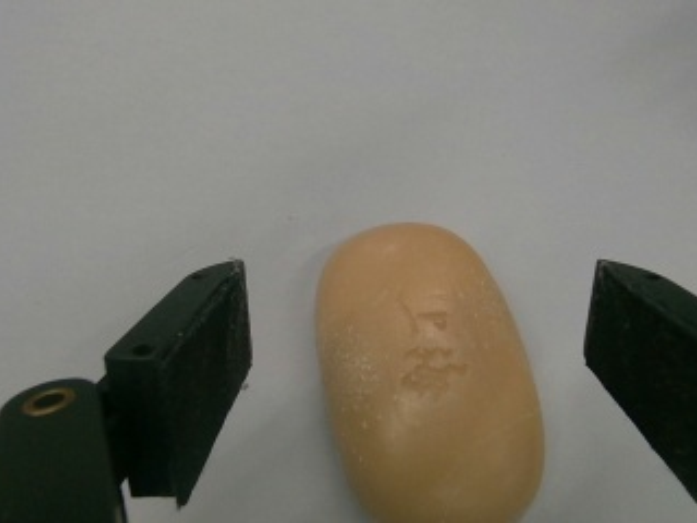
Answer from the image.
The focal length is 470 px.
Q1. What is the depth value of point [610, 214]? Report lengths in cm.
A1. 17.2 cm.

Q2. So how far away from us is point [192, 317] in this picture? Report lengths in cm.
A2. 7.6 cm.

Q3. How much distance separates the camera from point [90, 280]? Report lengths in cm.
A3. 16.5 cm.

Q4. distance camera point [508, 347]
Report lengths in cm.
A4. 12.5 cm.

Q5. depth of point [589, 96]
Report lengths in cm.
A5. 20.6 cm.

Q6. Need the closer of point [227, 371] and point [218, 203] to the camera.
A6. Point [227, 371].

